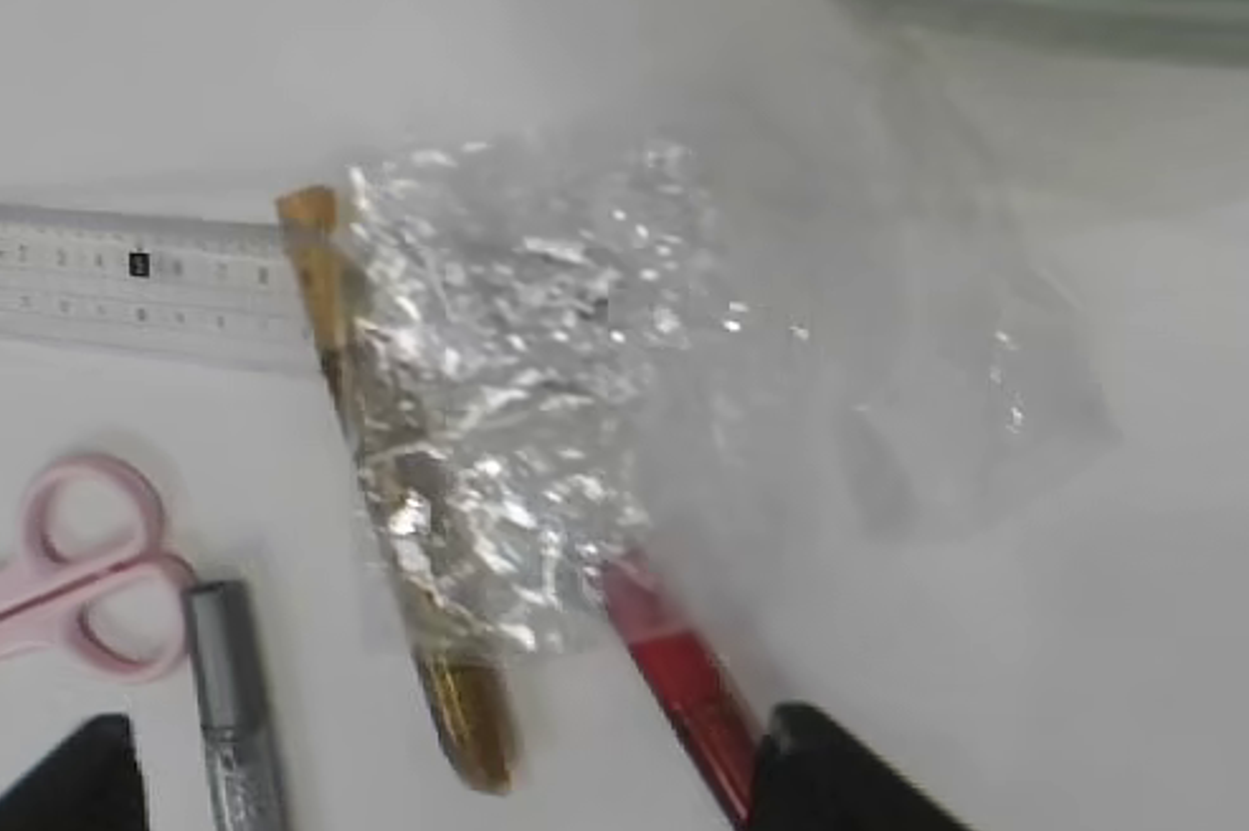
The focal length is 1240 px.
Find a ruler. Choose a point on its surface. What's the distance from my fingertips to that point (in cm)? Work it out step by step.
Where the fingertips would meet: at (439, 745), depth: about 12.1 cm
Ruler: at (196, 290), depth: about 26.4 cm
Forward = object depth - fingertip depth = 26.4 - 12.1 = 14.3 cm
Right of the fingertips: about -5.3 cm
Down from the fingertips: about -6.7 cm
Straight-line distance = sqrt(forward^2 + right^2 + down^2) = sqrt(14.3^2 + (-5.3)^2 + (-6.7)^2) = 16.7 cm
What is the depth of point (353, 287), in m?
0.249
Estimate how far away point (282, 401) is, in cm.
27.0
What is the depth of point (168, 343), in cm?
27.0
